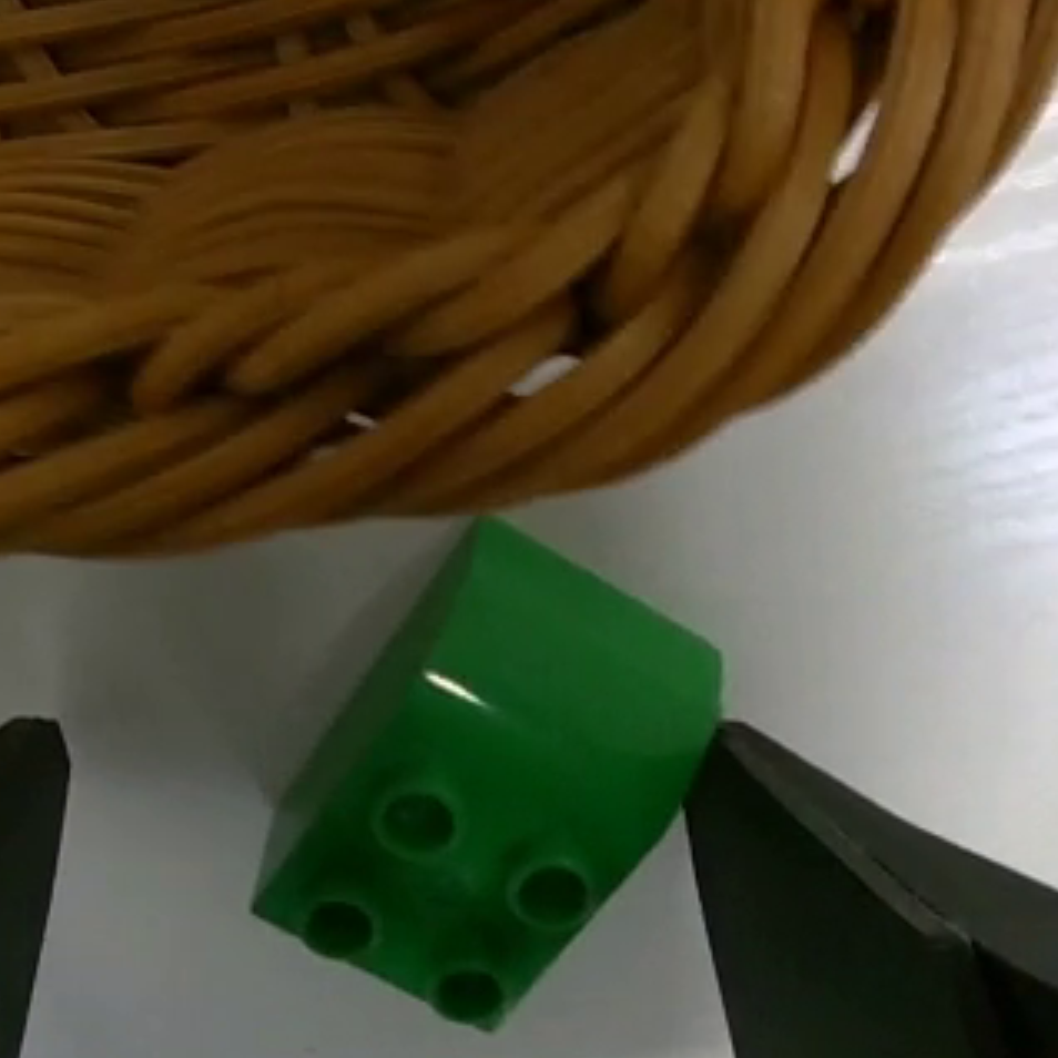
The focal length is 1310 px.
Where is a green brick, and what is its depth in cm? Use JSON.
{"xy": [517, 750], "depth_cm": 12.2}
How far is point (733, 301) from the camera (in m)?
0.07
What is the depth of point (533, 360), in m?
0.07
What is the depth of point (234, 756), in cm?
15.5
